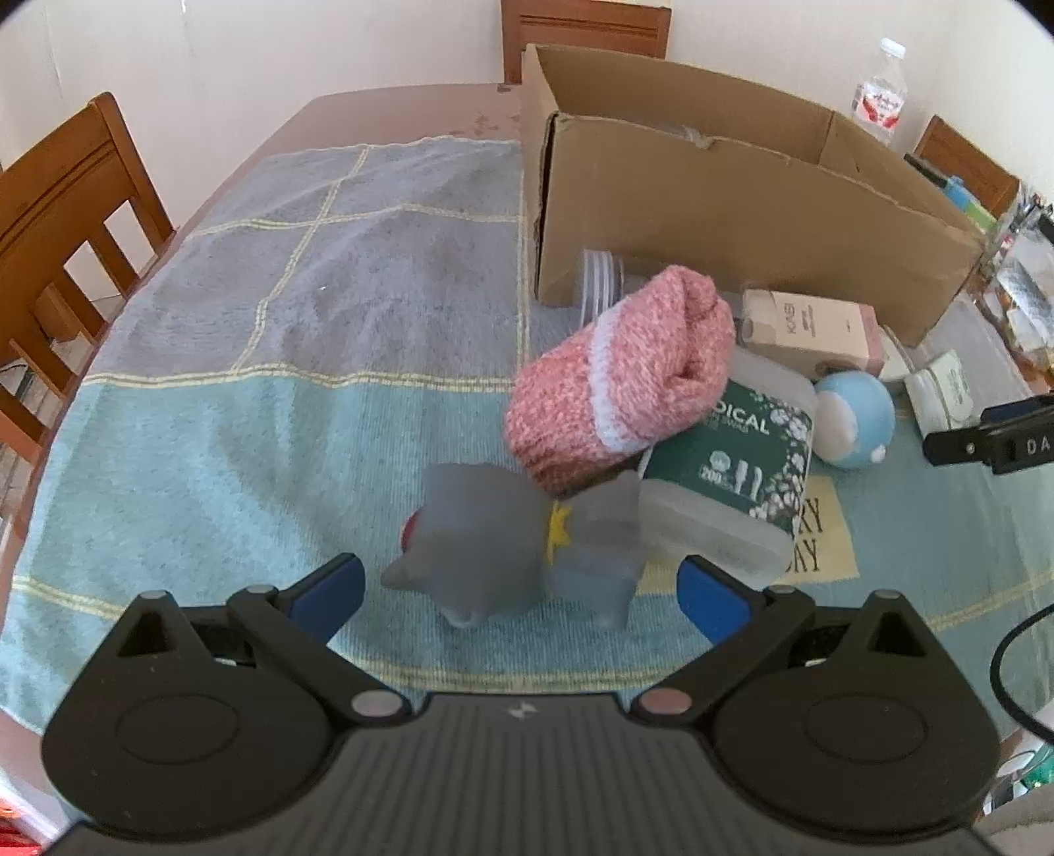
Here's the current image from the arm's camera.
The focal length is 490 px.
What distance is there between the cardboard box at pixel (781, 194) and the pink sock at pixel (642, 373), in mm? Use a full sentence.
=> The actual distance between the cardboard box at pixel (781, 194) and the pink sock at pixel (642, 373) is close to 140 mm.
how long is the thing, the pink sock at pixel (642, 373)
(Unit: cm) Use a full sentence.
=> The maximum extent of the pink sock at pixel (642, 373) is roughly 9.0 cm.
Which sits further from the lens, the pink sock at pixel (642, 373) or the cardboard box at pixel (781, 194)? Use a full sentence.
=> Measured from the camera, the farther of the cardboard box at pixel (781, 194) and the pink sock at pixel (642, 373) is the cardboard box.
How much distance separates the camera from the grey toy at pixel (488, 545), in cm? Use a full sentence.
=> The grey toy at pixel (488, 545) sits 13.5 cm from the camera.
